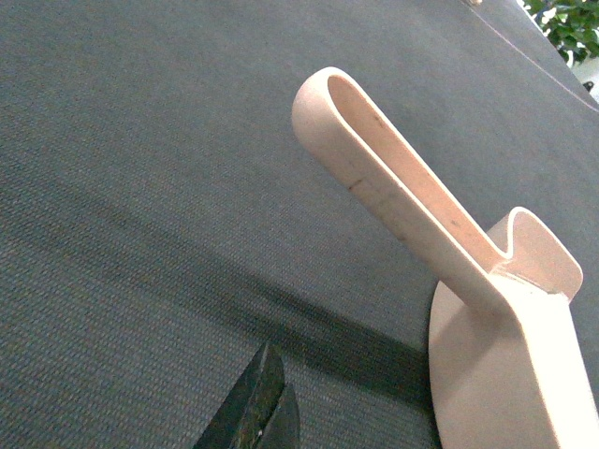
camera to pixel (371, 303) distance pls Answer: 228 mm.
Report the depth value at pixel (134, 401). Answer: 140 mm.
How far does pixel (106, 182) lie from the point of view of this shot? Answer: 189 mm.
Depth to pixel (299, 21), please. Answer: 429 mm.
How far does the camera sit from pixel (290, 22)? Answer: 411 mm.
